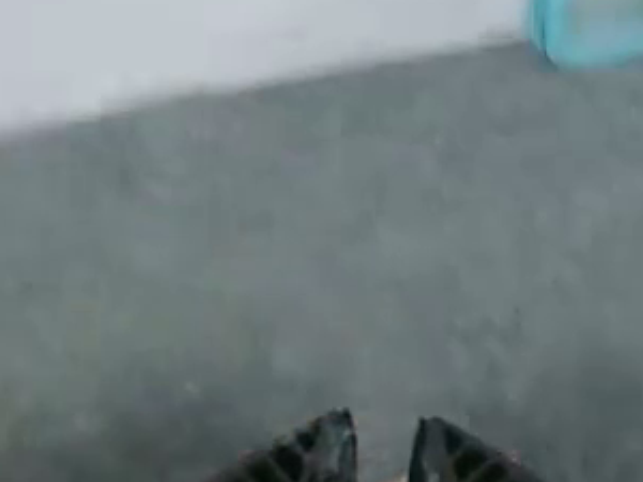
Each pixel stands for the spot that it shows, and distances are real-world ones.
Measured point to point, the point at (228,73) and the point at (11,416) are 8 in apart.
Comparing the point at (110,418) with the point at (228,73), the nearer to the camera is the point at (110,418).
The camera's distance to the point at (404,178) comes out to 16 in.
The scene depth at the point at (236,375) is 14 in.
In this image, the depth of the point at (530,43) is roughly 18 in.
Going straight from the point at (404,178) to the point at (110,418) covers 6 in.
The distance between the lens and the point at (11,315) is 15 in.
